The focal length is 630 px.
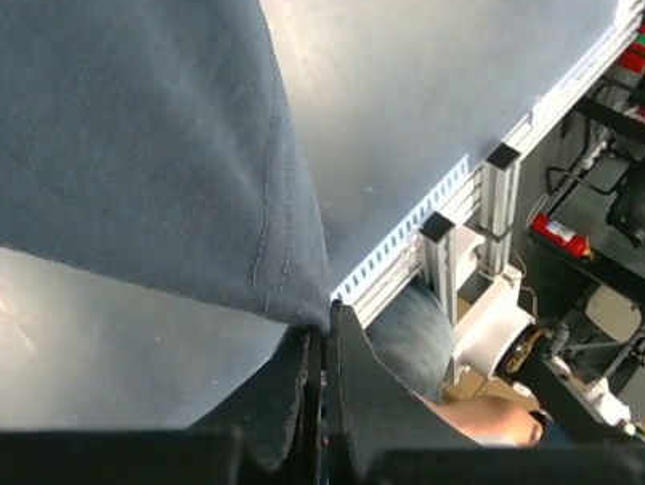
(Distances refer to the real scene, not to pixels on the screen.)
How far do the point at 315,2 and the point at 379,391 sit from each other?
1.022 ft

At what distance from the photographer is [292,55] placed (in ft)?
1.21

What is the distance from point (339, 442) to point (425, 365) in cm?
67.5

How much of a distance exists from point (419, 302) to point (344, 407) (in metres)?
0.65

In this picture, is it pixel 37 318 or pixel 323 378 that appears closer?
pixel 323 378

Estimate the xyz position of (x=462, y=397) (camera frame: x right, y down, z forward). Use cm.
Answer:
(20.0, 22.0, 89.4)

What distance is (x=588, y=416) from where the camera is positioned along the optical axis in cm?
79.2

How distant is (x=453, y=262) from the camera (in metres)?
0.70

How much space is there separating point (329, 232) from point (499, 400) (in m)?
0.47

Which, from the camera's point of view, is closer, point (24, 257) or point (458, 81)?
point (24, 257)

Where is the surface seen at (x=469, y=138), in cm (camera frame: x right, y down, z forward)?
(14.4, -10.1, 61.2)

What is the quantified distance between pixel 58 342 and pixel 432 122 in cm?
34.6

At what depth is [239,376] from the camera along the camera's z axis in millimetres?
531

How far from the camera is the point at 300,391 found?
3.59 inches

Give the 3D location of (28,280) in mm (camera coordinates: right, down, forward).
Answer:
(-148, 19, 316)

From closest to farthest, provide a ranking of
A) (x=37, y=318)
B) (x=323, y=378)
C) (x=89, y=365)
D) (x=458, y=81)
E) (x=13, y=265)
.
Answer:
(x=323, y=378)
(x=13, y=265)
(x=37, y=318)
(x=89, y=365)
(x=458, y=81)

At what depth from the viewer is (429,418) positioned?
8.0 cm

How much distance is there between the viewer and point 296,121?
405 millimetres

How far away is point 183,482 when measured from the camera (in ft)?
0.11

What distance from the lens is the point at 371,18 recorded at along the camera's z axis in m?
0.40

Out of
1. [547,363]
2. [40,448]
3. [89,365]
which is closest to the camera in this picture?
[40,448]

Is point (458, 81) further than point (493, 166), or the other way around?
point (493, 166)

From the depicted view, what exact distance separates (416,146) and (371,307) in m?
0.20
